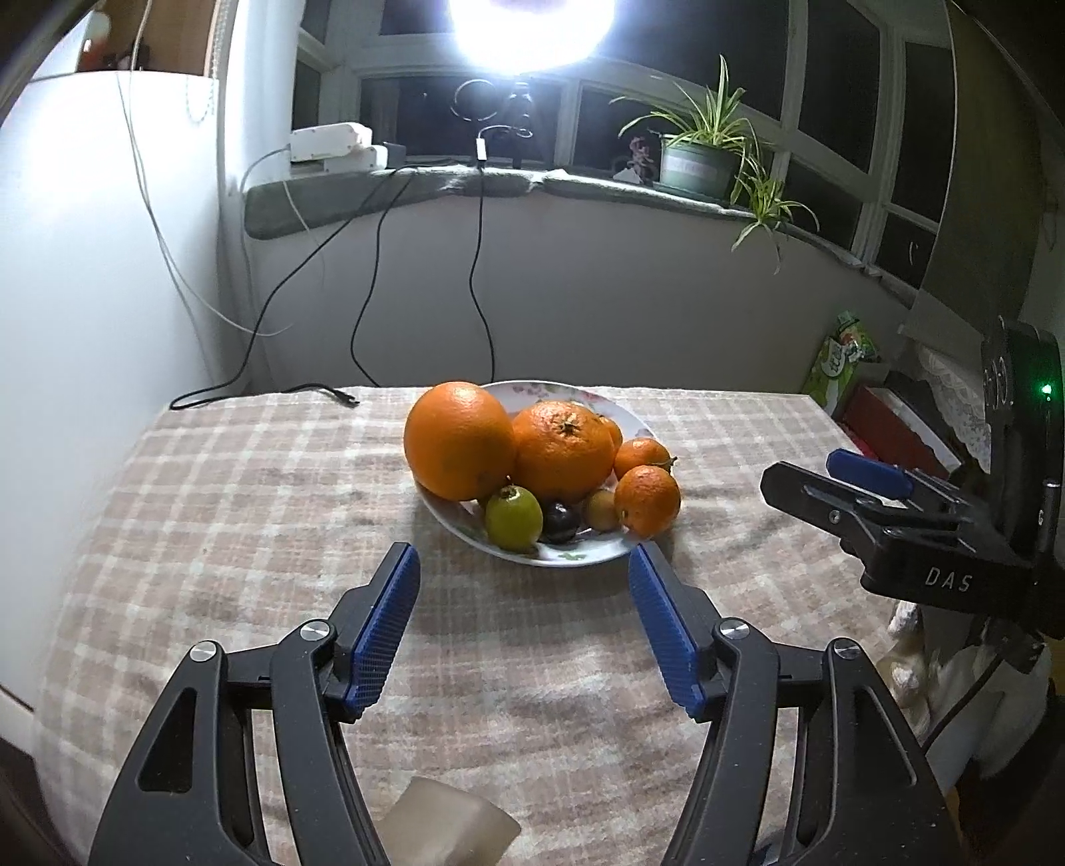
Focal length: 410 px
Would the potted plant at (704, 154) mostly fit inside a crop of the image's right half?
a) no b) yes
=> b
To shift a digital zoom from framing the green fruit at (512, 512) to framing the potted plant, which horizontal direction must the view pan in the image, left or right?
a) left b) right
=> b
